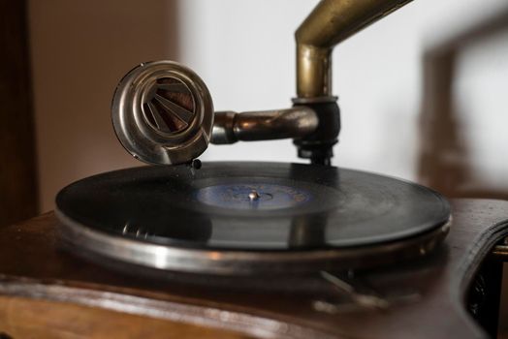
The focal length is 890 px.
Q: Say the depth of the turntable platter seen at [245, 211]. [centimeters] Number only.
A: 55.0
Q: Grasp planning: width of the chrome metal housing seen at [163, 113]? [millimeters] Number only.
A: 70
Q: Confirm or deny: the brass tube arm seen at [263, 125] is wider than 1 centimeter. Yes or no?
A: Yes.
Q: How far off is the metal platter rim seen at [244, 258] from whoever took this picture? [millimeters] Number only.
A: 479
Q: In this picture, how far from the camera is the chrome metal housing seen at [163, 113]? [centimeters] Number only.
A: 61.4
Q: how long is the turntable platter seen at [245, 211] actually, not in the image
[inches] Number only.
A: 9.6
